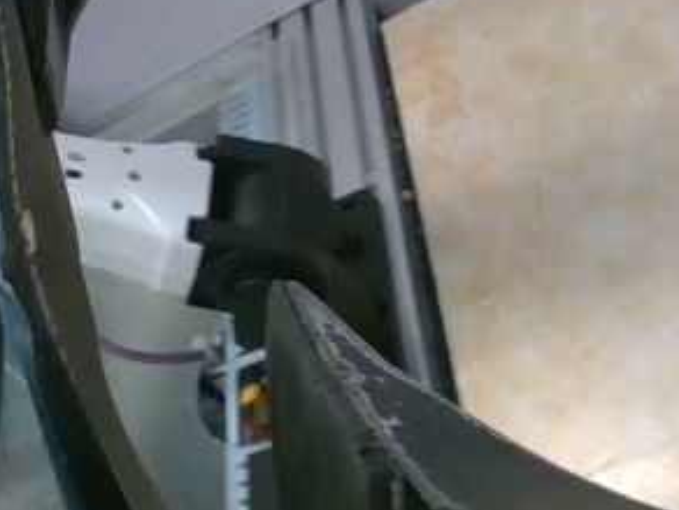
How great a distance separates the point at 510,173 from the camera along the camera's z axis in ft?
2.00

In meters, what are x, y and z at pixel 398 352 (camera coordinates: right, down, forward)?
(0.030, 0.052, 0.571)

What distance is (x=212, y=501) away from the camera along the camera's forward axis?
589 millimetres

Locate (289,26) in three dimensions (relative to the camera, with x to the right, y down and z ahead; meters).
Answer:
(-0.041, -0.181, 0.794)

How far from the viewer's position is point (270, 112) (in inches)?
29.45

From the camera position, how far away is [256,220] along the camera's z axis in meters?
0.50

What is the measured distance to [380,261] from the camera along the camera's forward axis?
0.61 metres

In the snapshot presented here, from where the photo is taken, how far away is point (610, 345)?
0.52m

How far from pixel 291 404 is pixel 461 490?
0.075 ft

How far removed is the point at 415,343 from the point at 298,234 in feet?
0.36

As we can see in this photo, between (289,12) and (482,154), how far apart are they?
0.25m

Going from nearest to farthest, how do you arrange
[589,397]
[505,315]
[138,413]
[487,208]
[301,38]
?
[589,397] < [505,315] < [487,208] < [138,413] < [301,38]

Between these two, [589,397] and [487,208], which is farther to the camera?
[487,208]

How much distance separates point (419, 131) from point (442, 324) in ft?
0.47

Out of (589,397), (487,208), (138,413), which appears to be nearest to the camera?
(589,397)

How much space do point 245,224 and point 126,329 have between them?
0.24 m

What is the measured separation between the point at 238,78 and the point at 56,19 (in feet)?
2.02

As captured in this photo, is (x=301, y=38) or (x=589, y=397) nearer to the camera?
(x=589, y=397)

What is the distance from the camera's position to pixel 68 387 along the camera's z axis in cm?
12.2

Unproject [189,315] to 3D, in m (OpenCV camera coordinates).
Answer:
(-0.102, 0.040, 0.674)

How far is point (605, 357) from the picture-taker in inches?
20.52

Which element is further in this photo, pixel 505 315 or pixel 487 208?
pixel 487 208

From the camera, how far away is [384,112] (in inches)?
27.12
